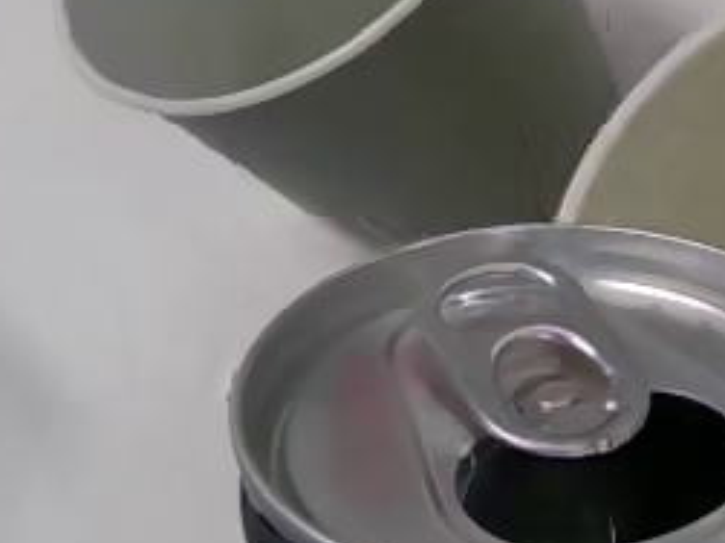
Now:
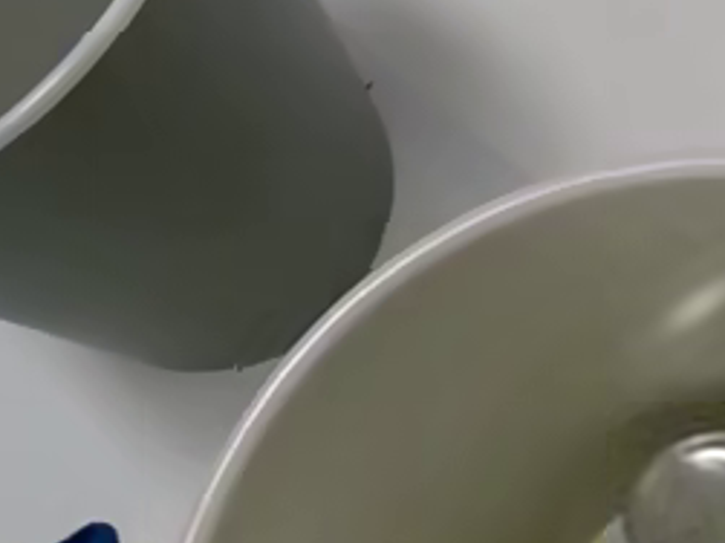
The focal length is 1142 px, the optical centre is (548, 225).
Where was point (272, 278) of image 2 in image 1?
[567, 187]
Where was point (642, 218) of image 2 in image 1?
out of view
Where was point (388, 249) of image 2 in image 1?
[648, 182]
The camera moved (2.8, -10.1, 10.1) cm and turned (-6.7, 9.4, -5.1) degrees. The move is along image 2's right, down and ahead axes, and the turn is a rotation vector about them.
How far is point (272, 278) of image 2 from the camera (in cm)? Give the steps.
Match in image 1: (567, 187)
Lens distortion: small
Without the rotation = (567, 187) rotated by (6.7, -9.4, 5.1) degrees = (387, 44)
Shift in y = 44 - 278 = -234 px
Pixels from centre = 44 - 225 = -181 px
Depth = (focal length * move down - pixels from centre * move ahead) / shift = (1142 * (-10.1) - (-181) * 10.1) / (-234) = (-11534.2 - (-1828.1)) / (-234) = -9706.1 / (-234) = 41.5 cm
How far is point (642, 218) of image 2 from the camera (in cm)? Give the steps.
Match in image 1: out of view, so can't triangulate
Depth by eye: about 24.1 cm
